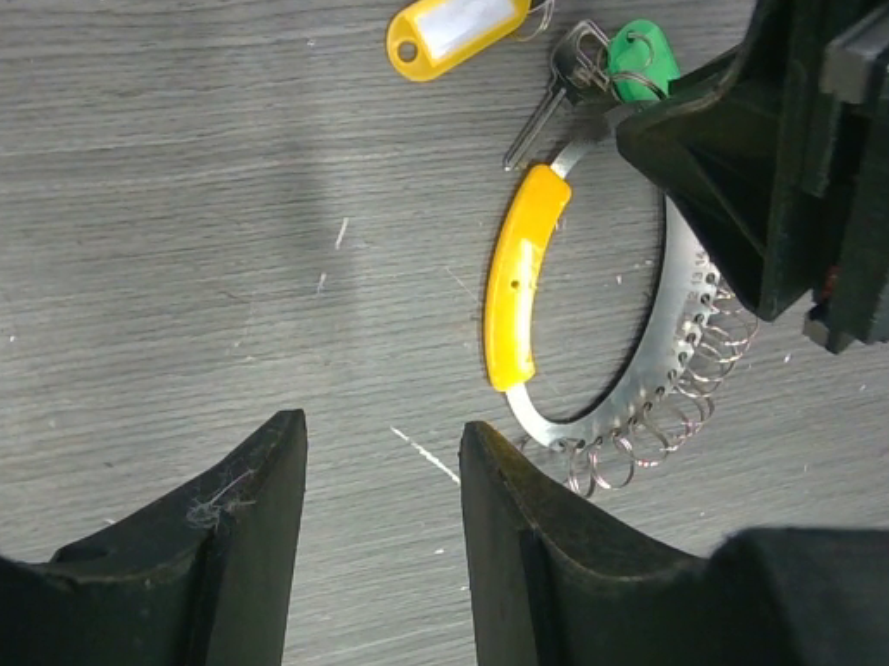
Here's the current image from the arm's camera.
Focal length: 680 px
Explaining to a person looking back at the camera: is the yellow key at column 484, row 4 on their right or left relative to the green key at column 641, row 50?

Right

If I'm looking into the lens and want the green key at column 641, row 50 moved next to the yellow key at column 484, row 4, do I move it to my left or right?

Right

